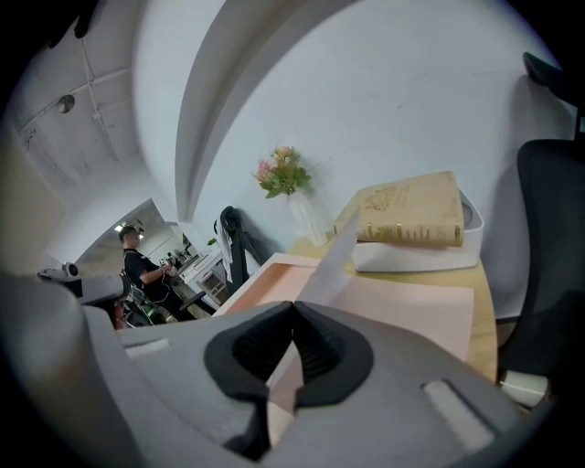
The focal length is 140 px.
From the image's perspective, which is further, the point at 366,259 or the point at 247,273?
the point at 247,273

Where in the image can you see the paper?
(331, 261)

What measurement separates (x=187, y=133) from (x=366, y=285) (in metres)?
0.982

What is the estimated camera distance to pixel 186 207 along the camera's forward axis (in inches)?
69.29

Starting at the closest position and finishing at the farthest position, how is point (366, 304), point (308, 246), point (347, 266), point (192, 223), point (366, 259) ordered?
1. point (366, 304)
2. point (366, 259)
3. point (347, 266)
4. point (308, 246)
5. point (192, 223)

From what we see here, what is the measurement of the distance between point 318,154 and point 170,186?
1.481m

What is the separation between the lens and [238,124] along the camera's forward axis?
18.37 inches

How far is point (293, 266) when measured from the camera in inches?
18.49

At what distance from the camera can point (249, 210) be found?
0.812m

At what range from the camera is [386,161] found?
30.1 cm

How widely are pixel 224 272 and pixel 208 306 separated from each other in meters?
1.432

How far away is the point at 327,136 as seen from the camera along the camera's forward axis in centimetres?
34.5

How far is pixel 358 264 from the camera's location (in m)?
0.290

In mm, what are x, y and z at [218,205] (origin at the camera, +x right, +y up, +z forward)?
(-601, 235, 1035)

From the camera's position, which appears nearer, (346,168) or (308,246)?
(346,168)

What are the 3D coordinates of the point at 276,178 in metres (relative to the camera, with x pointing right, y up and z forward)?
(-0.046, 0.159, 0.379)

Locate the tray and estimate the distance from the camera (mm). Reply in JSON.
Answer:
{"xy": [410, 305], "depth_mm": 173}

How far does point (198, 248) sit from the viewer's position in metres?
2.467

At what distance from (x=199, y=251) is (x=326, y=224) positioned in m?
2.840
